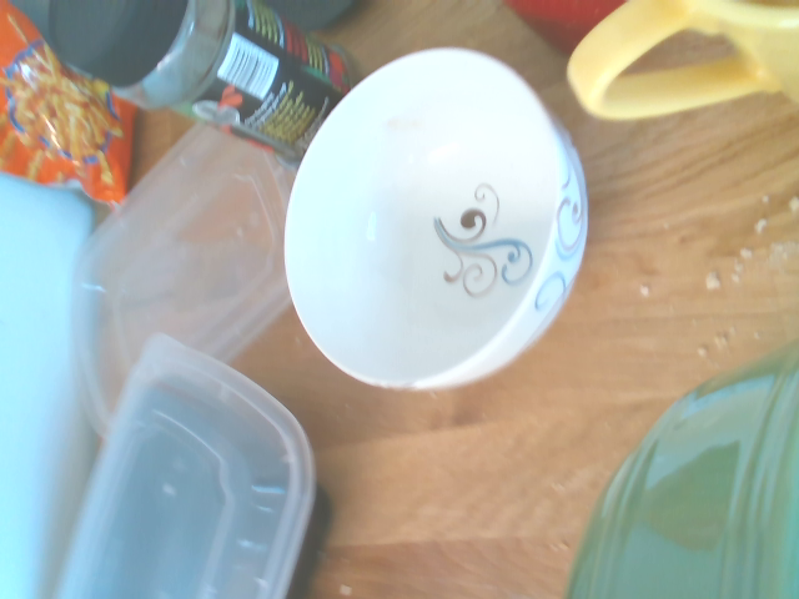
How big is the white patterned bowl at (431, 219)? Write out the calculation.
True size ≈ 13.7 cm
Edges: (303, 326), (557, 125)
Apparent size = √((557 - 303)² + (326 - 125)²) = 324 px
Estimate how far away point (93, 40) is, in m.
0.30
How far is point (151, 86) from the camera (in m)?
0.32
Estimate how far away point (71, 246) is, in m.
0.58
